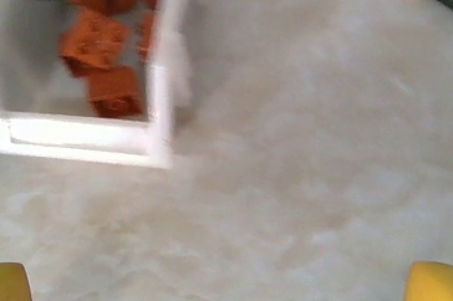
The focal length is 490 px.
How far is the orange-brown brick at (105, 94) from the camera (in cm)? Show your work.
True size ~ 3.3 cm
Endpoints: (88, 98), (138, 88)
Size in pixels = sqrt((138 - 88)**2 + (98 - 88)**2) = 51 px
Distance = focal length * true size / size in pixels = 490 * 3.3 / 51 = 31.7 cm
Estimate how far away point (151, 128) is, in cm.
28.4
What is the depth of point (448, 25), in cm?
34.8
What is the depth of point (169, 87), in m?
0.279
